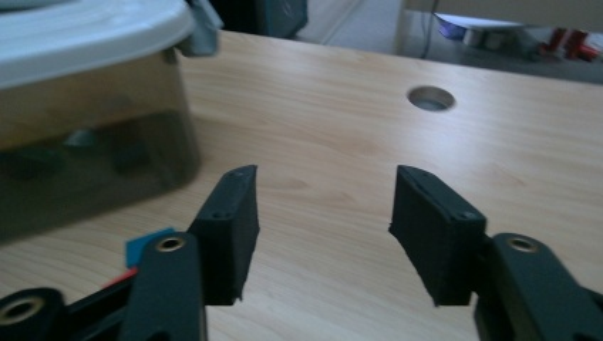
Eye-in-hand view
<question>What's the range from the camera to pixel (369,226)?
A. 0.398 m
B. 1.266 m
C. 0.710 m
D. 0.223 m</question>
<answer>D.</answer>
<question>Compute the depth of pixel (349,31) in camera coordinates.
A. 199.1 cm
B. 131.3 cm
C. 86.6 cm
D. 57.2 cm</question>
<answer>A.</answer>
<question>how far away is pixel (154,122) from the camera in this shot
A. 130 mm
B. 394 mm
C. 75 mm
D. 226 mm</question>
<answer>D.</answer>
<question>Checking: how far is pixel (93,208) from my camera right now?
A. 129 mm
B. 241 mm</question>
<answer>B.</answer>
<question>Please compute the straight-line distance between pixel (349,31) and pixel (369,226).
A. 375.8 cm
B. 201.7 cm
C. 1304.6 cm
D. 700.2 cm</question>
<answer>B.</answer>
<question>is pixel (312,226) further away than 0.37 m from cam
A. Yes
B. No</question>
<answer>B.</answer>
